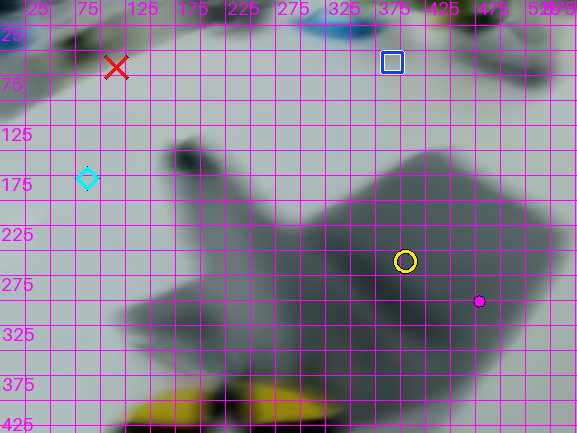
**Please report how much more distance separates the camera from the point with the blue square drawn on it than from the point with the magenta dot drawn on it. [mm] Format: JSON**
{"result_mm": 347}

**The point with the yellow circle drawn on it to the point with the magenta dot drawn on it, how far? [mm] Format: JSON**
{"result_mm": 70}

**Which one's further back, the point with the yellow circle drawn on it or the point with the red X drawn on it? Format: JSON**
{"result": "point with the red X drawn on it"}

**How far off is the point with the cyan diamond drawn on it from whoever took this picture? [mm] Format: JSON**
{"result_mm": 437}

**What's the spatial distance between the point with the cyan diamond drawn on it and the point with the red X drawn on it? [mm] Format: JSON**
{"result_mm": 553}

